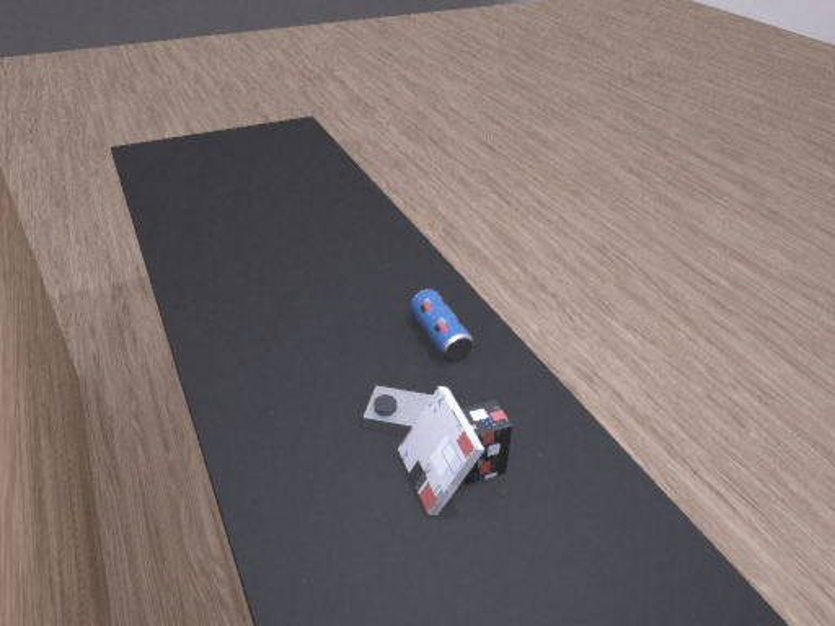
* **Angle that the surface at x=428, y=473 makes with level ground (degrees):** 60
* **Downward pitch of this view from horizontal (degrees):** 37
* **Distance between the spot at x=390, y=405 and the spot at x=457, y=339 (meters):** 0.157
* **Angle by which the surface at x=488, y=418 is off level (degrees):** 0
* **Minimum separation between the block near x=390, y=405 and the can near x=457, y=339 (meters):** 0.087
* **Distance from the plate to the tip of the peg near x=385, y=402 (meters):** 0.011
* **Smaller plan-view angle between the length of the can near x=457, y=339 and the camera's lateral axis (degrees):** 67
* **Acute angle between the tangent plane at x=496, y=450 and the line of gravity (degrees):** 0
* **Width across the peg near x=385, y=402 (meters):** 0.032
